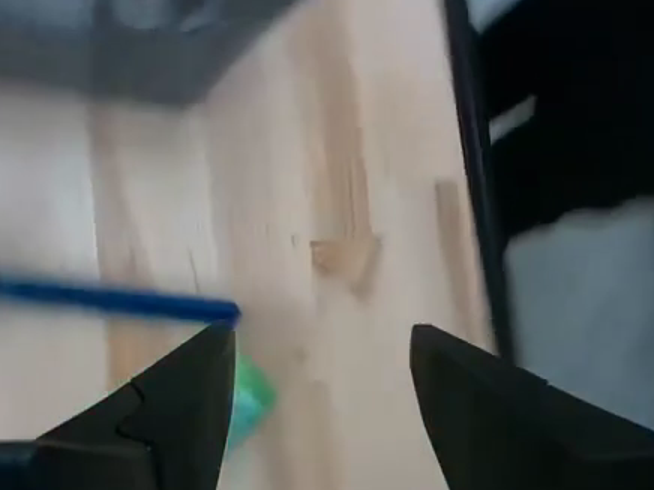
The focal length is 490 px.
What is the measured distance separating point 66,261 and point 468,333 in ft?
0.638

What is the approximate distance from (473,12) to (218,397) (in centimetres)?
27.9

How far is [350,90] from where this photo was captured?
24.1 centimetres

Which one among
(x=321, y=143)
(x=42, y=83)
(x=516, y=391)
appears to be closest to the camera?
(x=516, y=391)

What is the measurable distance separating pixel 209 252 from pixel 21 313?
7.3 centimetres

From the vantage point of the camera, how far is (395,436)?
0.230 m

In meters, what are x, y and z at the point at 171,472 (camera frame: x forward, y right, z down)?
(0.062, -0.021, 0.030)

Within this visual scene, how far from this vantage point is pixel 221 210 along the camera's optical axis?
203mm

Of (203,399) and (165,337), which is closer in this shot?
(203,399)

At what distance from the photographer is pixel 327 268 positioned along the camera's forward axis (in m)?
0.223

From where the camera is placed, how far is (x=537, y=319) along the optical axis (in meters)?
0.282

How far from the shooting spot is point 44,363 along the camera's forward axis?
6.47 inches

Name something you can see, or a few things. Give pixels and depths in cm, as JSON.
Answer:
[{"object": "blue razor", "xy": [51, 294], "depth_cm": 16.6}]

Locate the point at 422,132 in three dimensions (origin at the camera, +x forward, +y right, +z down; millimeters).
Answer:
(259, 49, -58)

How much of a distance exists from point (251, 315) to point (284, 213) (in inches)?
1.87

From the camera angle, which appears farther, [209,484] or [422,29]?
[422,29]

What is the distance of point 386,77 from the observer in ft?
0.829

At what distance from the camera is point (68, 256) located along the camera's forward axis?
173 mm
